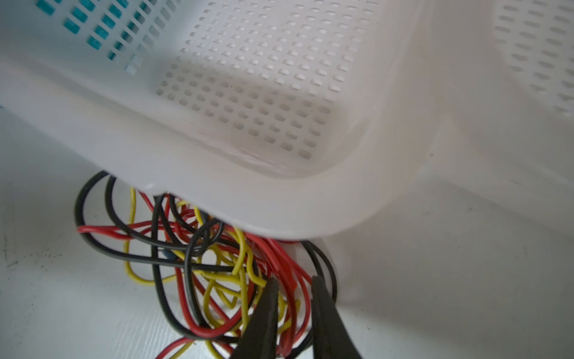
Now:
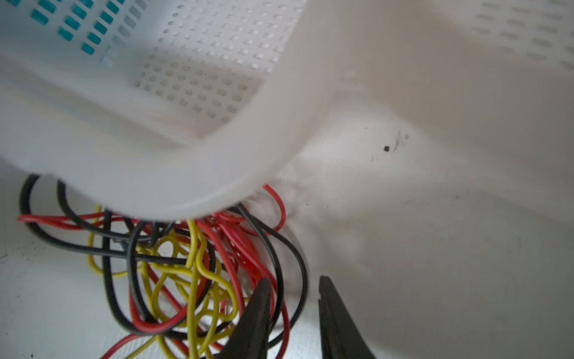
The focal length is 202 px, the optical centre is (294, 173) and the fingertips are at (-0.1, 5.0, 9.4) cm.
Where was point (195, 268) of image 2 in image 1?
[245, 275]
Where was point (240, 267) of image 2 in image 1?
[272, 273]
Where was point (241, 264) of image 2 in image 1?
[271, 270]
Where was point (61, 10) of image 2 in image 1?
[92, 19]
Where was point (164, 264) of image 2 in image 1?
[212, 272]
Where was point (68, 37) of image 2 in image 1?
[96, 46]
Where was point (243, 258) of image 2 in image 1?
[271, 264]
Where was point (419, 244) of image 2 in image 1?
[437, 251]
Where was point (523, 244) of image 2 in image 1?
[528, 252]
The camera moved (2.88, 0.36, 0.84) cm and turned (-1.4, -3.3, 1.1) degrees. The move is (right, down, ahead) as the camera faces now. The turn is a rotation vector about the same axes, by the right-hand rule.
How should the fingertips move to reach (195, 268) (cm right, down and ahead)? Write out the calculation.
Match in image 1: (245, 275)
Lens distortion: small
Corrected for the turn = (245, 275) rotated by (1.4, 3.3, -1.1) degrees = (260, 269)
Shift in x = 260 − 195 = 65 px
Pixels from centre = 260 − 294 = -34 px
Depth = (focal length × move right − pixels from centre × move ahead) / shift = (202 × 2.88 − (-34) × 0.84) / 65 = (581.76 − (-28.56)) / 65 = 610.32 / 65 = 9.4 cm
Right of the camera ≈ -4.6 cm
Down from the camera ≈ 4.1 cm
Offset = (right, down, depth) − fingertips = (-4.6, 4.1, 9.4) − (-0.1, 5.0, 9.4) = (-4.5, -0.9, 0.0) cm
Is that point where the fingertips would close? maybe
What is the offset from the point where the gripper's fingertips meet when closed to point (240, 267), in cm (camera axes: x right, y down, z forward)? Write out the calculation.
Match in image 1: (272, 273)
Lens distortion: small
Corrected for the turn = (272, 273) rotated by (1.4, 3.3, -1.1) degrees = (286, 267)
Shift in x = 286 − 240 = 46 px
Pixels from centre = 286 − 294 = -8 px
Depth = (focal length × move right − pixels from centre × move ahead) / shift = (202 × 2.88 − (-8) × 0.84) / 46 = (581.76 − (-6.72)) / 46 = 588.48 / 46 = 12.8 cm
Right of the camera ≈ -3.4 cm
Down from the camera ≈ 5.6 cm
Offset = (right, down, depth) − fingertips = (-3.4, 5.6, 12.8) − (-0.1, 5.0, 9.4) = (-3.3, 0.6, 3.4) cm
Is that point where the fingertips would close? no
